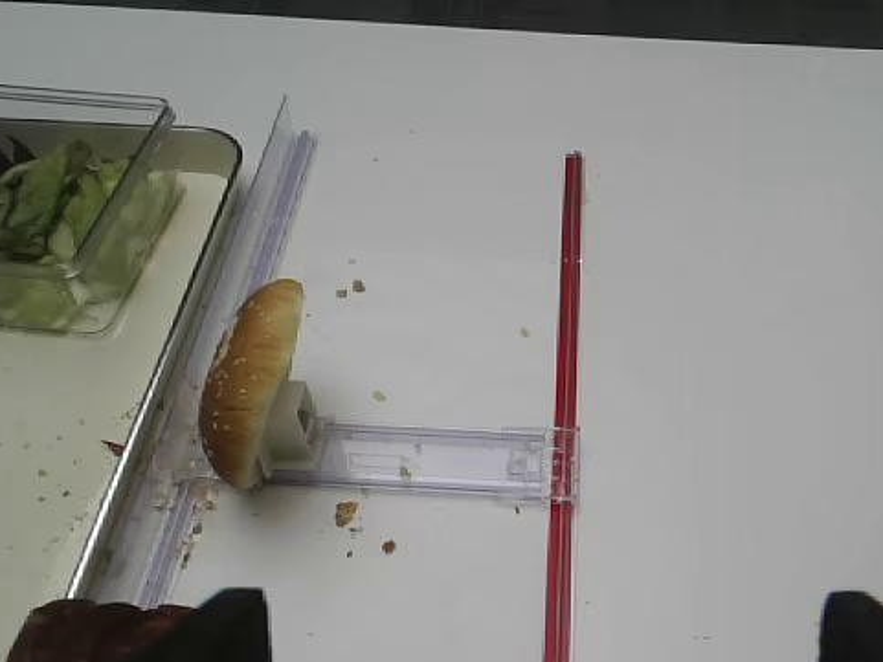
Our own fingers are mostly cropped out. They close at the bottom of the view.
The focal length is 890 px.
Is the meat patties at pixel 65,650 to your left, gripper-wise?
yes
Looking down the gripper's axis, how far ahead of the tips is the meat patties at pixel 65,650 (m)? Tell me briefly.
Close to 0.138 metres.
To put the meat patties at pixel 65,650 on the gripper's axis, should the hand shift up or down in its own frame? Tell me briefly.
It's down in the gripper's frame.
